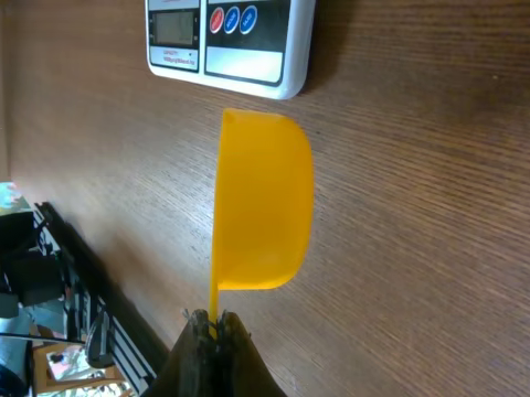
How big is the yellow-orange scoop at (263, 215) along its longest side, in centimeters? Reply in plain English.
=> Estimated 5.4 centimeters.
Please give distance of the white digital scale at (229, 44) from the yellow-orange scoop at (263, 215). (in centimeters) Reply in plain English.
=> Around 14.4 centimeters, point to point.
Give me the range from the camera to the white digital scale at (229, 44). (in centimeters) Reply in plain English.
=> It's 20.9 centimeters away.
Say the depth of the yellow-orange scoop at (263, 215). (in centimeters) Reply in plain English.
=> 10.1 centimeters from the camera.
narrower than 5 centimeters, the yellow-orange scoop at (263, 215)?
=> Yes
